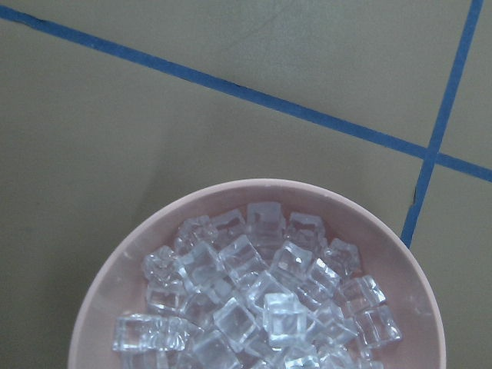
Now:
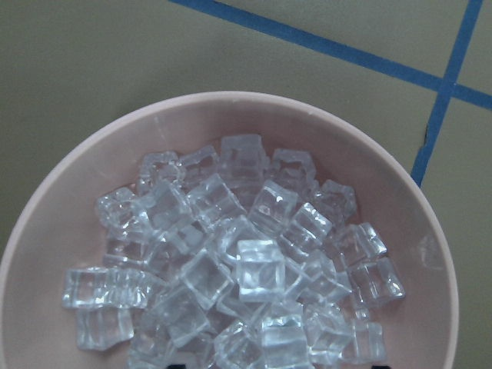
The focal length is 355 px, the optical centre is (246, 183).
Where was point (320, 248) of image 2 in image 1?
[330, 298]
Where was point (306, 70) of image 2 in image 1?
[313, 141]
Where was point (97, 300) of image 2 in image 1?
[142, 345]
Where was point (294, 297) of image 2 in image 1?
[310, 341]
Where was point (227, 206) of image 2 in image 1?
[254, 263]
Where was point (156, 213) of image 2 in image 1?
[194, 269]
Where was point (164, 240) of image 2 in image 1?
[199, 292]
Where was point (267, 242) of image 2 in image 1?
[289, 295]
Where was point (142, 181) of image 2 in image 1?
[180, 240]
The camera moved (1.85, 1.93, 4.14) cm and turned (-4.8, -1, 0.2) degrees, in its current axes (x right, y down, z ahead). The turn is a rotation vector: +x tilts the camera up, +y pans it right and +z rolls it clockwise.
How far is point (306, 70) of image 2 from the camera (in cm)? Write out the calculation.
Match in image 1: (313, 141)
Lens distortion: small
Without the rotation = (313, 141) rotated by (4.8, 1, -0.2) degrees = (320, 110)
Shift in y = 110 − 70 = 40 px
Pixels from centre = 110 − 183 = -73 px
Depth = (focal length × move down − pixels from centre × move ahead) ÷ shift = (355 × 1.93 − (-73) × 4.14) ÷ 40 = (685.15 − (-302.22)) ÷ 40 = 987.37 ÷ 40 = 24.7 cm
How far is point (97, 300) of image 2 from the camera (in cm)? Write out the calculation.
Match in image 1: (142, 345)
Lens distortion: small
Without the rotation = (142, 345) rotated by (4.8, 1, -0.2) degrees = (153, 310)
Shift in x = 153 − 97 = 56 px
Pixels from centre = 153 − 246 = -93 px
Depth = (focal length × move right − pixels from centre × move ahead) ÷ shift = (355 × 1.85 − (-93) × 4.14) ÷ 56 = (656.75 − (-385.02)) ÷ 56 = 1041.77 ÷ 56 = 18.6 cm
